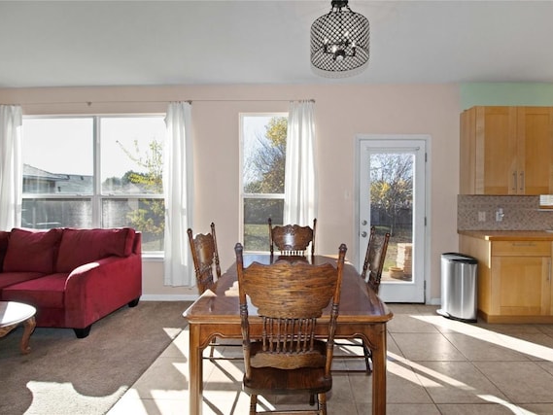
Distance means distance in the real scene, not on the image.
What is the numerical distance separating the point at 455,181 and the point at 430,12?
86.5 inches

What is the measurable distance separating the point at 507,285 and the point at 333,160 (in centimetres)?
238

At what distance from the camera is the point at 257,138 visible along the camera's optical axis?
4.53 m

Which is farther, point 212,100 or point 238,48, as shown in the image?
point 212,100

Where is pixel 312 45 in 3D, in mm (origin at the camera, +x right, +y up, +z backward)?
(244, 1095, -2292)

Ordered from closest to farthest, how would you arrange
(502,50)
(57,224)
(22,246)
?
(502,50) < (22,246) < (57,224)

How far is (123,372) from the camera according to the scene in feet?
8.72

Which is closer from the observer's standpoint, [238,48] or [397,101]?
[238,48]

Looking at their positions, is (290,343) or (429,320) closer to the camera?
(290,343)

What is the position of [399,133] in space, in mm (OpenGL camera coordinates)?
(1577, 943, -4301)

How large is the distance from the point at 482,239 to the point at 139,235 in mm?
4024

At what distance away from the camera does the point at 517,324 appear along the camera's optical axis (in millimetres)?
3582

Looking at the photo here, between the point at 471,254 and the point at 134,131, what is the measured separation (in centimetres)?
458

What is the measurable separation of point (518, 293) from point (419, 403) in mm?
2161

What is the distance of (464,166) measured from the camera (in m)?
4.14

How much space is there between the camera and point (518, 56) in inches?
137

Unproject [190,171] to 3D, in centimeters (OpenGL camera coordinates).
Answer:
(-111, 46, -441)

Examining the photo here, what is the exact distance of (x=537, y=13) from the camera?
275 cm

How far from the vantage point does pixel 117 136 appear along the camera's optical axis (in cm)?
468

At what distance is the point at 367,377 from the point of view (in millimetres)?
2552

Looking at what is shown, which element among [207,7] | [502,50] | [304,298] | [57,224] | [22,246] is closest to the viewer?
[304,298]

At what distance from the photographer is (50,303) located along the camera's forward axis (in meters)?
3.25

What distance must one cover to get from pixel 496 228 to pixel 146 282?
14.9ft
